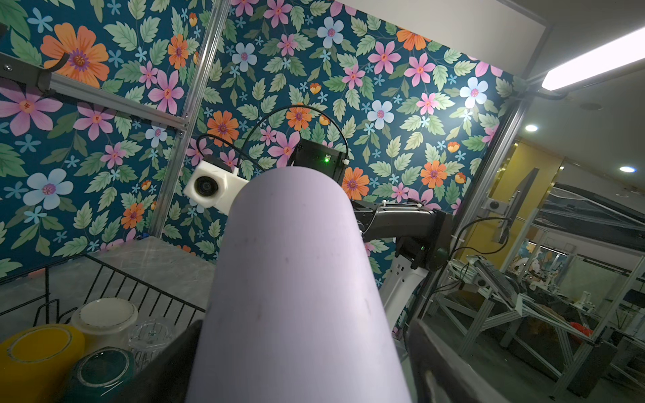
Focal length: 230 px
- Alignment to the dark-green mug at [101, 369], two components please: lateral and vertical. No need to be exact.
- Left: 242 millimeters; down: 194 millimeters
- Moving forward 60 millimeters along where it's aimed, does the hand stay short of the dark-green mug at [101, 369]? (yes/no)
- Yes
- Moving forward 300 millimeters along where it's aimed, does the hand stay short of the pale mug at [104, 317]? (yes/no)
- No
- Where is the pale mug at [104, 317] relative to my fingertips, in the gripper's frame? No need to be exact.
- Left: 320 millimeters; down: 222 millimeters; forward: 184 millimeters
